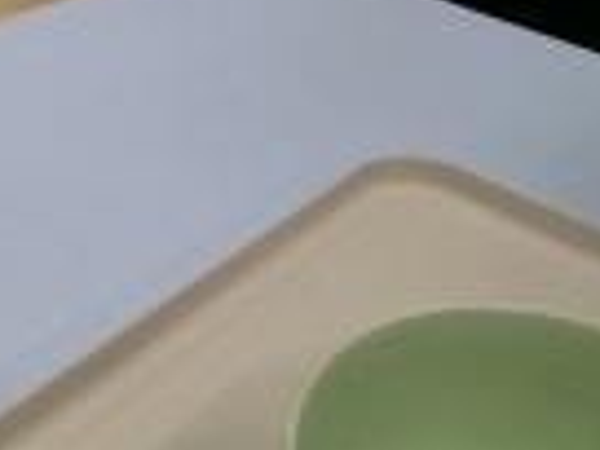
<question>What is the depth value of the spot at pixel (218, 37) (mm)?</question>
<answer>521</answer>
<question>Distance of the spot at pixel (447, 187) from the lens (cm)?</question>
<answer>42.1</answer>
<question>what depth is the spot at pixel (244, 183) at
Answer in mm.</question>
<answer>407</answer>
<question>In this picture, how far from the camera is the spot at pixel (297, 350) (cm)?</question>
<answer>32.5</answer>
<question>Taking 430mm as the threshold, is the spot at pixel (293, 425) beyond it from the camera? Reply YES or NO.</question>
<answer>NO.</answer>
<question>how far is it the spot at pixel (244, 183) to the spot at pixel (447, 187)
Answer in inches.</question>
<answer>3.4</answer>
